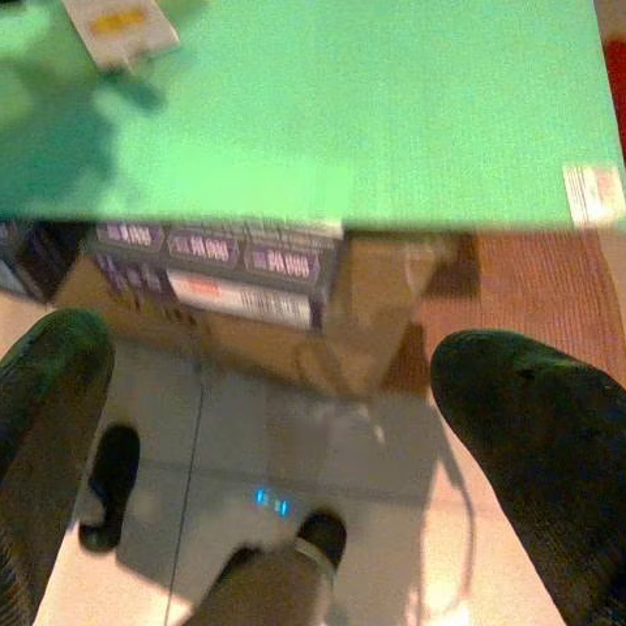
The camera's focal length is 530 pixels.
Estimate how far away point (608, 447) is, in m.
0.062
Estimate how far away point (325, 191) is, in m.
0.257
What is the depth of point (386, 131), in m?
0.264
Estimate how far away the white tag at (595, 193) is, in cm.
22.6
